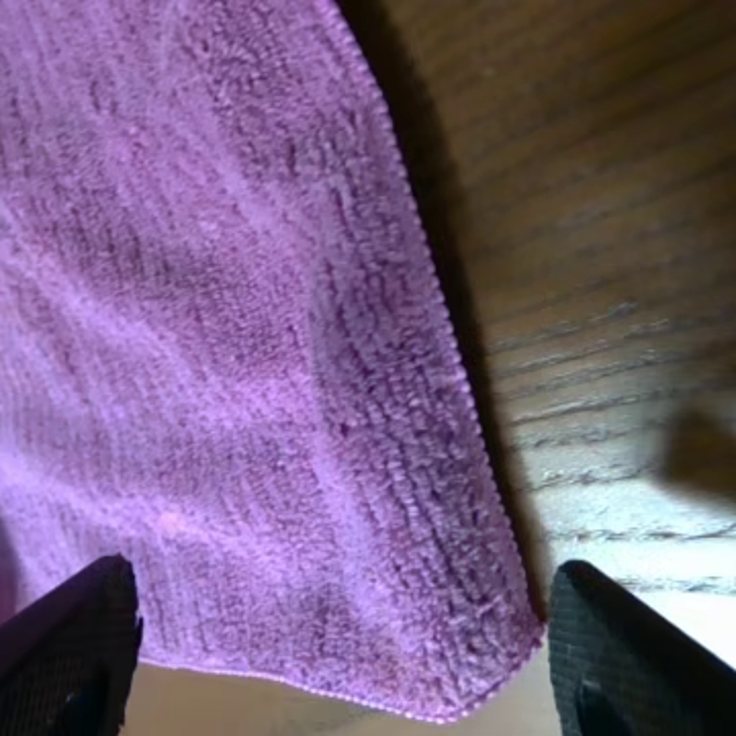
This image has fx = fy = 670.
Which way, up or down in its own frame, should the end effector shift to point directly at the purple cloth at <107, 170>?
Up.
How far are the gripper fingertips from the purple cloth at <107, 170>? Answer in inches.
Roughly 4.9 in.
